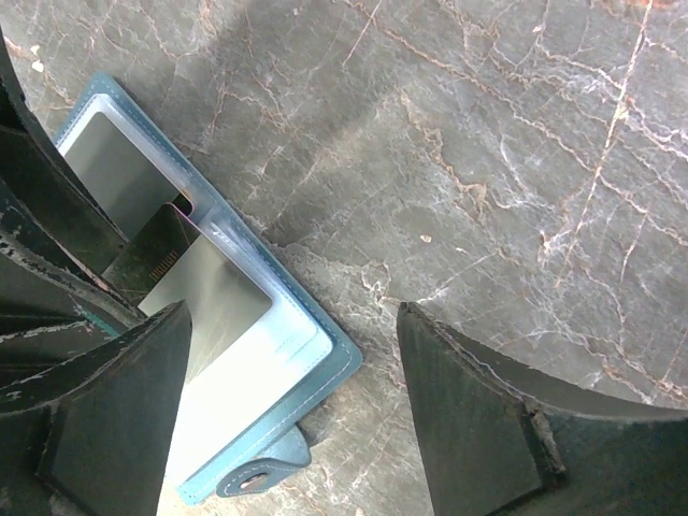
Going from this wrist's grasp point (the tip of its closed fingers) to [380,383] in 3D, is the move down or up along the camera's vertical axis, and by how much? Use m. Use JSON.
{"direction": "down", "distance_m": 0.029}

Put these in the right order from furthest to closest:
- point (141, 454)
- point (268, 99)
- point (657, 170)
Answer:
point (268, 99), point (657, 170), point (141, 454)

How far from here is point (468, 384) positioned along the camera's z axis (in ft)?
0.299

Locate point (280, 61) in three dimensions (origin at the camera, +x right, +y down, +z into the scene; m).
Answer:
(-0.024, -0.073, 0.171)

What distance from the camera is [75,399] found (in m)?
0.070

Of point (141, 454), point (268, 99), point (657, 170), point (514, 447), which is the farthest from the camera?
point (268, 99)

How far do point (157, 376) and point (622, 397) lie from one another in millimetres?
142

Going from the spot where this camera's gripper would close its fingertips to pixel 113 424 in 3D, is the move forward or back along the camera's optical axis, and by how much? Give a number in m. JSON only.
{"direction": "back", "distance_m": 0.066}

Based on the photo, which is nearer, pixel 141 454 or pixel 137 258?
pixel 141 454

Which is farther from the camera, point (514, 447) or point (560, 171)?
point (560, 171)

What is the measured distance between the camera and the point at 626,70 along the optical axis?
5.83 inches

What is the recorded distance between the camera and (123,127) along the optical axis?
0.601ft

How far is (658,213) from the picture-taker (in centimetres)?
15.0

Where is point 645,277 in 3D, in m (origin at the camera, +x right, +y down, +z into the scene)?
(0.092, 0.006, 0.152)

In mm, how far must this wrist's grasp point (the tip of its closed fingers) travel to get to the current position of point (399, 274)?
42

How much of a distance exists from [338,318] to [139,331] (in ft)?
0.263

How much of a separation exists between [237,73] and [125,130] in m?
0.053

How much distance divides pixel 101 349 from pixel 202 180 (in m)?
0.098

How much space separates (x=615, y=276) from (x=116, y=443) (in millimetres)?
148

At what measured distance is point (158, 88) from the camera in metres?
0.182

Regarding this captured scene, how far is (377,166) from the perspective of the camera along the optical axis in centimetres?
16.6

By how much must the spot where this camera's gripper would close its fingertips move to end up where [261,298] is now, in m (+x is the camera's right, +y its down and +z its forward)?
(-0.014, -0.002, 0.024)

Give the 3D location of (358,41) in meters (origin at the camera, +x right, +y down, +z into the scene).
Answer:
(0.005, -0.076, 0.164)

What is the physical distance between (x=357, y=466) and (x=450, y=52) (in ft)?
0.499

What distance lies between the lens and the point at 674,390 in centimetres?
15.3

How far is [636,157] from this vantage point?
149mm

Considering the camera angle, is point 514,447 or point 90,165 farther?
point 90,165
